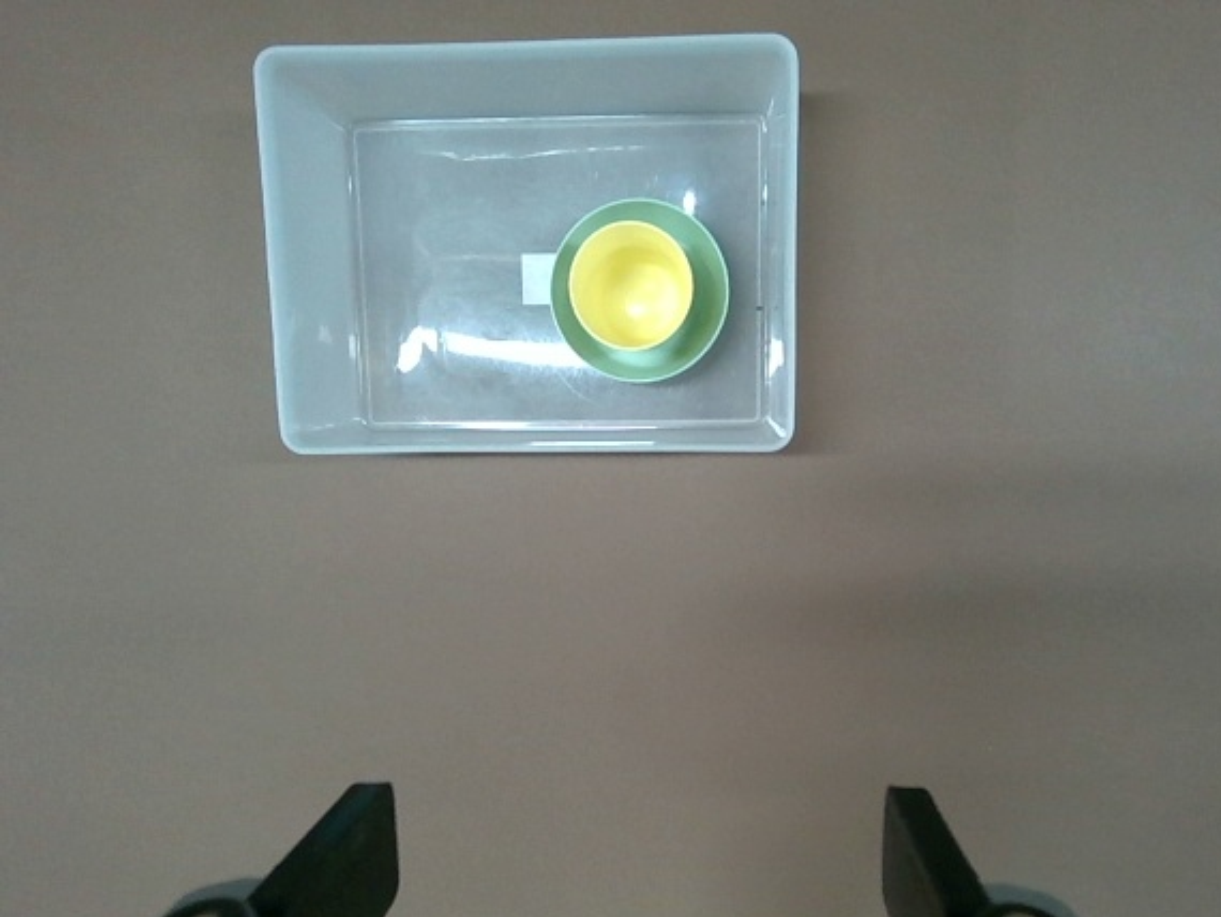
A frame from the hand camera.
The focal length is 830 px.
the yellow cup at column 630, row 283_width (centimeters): 7.9
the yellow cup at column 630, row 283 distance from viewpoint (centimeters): 55.2
